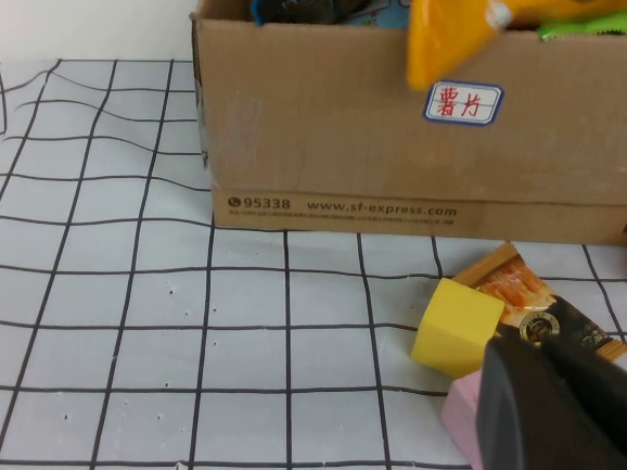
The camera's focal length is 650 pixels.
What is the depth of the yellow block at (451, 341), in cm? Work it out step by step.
True size ≈ 4.8 cm
Edges: (440, 371), (472, 290)
Size in pixels = √((472 − 440)² + (371 − 290)²) = 87 px
Distance from the camera = focal length × true size ÷ size in pixels = 650 × 4.8 ÷ 87 = 35.9 cm
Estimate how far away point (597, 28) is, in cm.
32.2
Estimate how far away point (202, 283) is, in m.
0.41
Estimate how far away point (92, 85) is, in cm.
55.9
